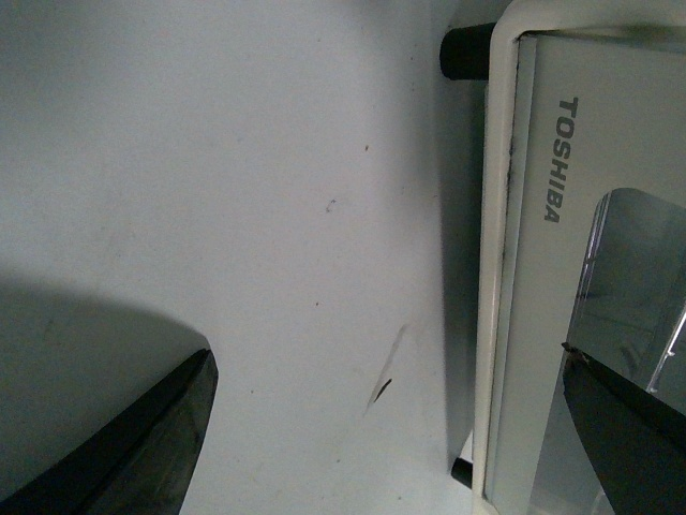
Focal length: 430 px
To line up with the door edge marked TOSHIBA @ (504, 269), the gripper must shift right.
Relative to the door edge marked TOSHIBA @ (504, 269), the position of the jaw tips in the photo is lower.
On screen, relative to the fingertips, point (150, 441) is lower.
